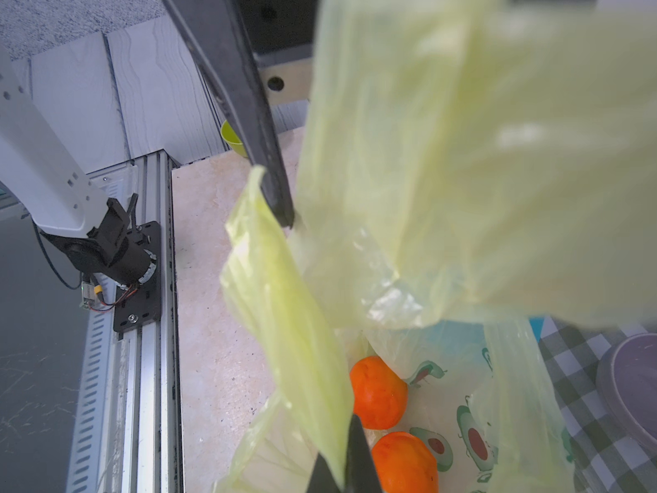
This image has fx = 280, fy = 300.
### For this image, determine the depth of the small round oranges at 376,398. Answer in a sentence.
Relative to the camera, the small round oranges at 376,398 sit at a depth of 28.7 cm.

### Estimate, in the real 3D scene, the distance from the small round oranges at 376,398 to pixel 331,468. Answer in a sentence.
The distance from the small round oranges at 376,398 to pixel 331,468 is 25.5 cm.

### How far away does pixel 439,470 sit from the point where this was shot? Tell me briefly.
The camera depth at pixel 439,470 is 29.5 cm.

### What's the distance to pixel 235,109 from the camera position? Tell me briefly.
The depth of pixel 235,109 is 8.1 cm.

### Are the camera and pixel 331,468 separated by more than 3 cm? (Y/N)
Y

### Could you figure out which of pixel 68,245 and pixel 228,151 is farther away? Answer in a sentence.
Between pixel 68,245 and pixel 228,151, the one lying at greater depth is pixel 228,151.

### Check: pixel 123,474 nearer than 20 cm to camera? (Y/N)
N

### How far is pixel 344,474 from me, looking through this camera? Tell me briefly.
Pixel 344,474 lies at roughly 6.1 cm from the camera.

